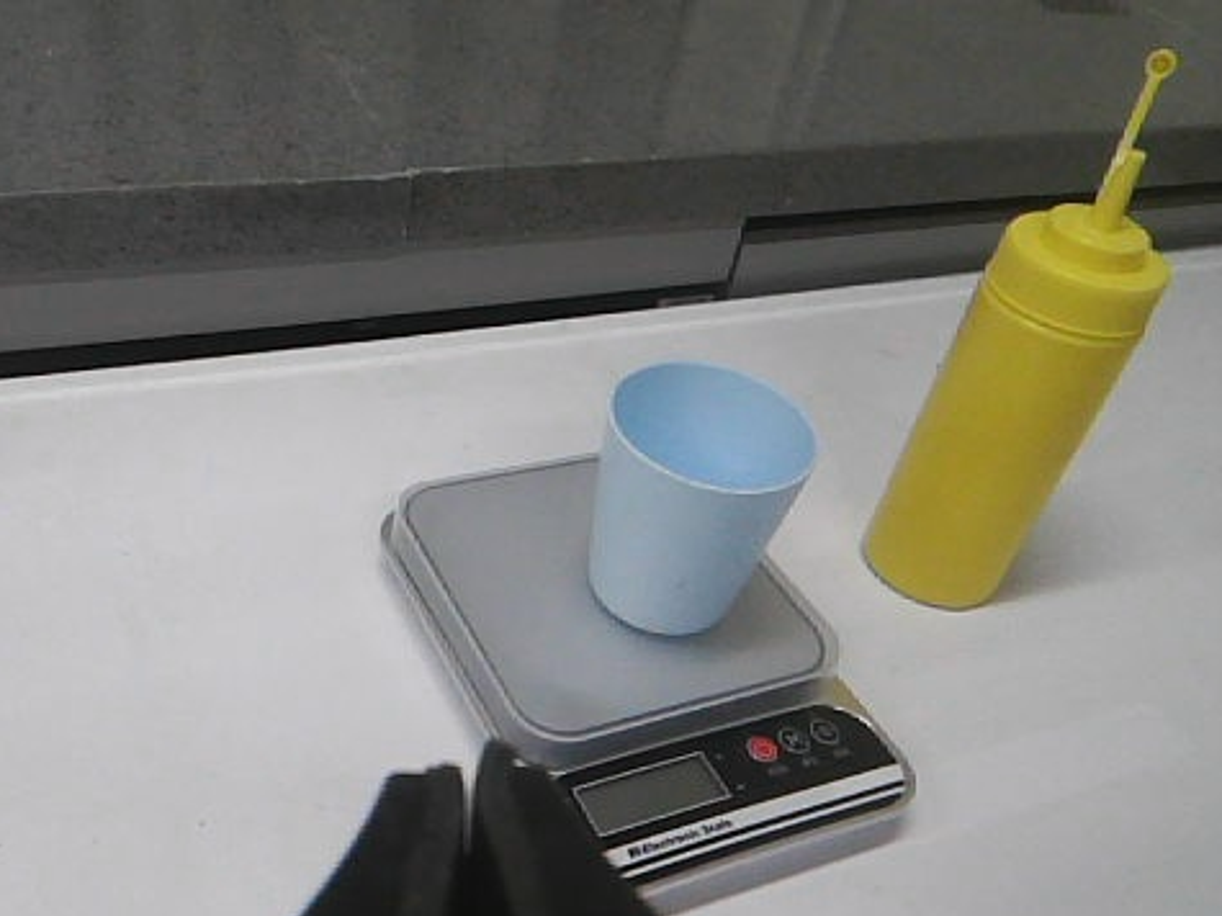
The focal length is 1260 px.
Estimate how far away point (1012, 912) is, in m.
0.45
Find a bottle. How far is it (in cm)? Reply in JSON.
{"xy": [1004, 410], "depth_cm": 50.5}
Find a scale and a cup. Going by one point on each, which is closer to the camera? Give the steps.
Scale: pixel (649, 647), depth ≈ 47.7 cm
Cup: pixel (693, 497), depth ≈ 42.0 cm
Compare the depths: 42.0 < 47.7
Closer: cup
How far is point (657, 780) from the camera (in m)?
0.45
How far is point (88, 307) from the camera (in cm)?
60.6
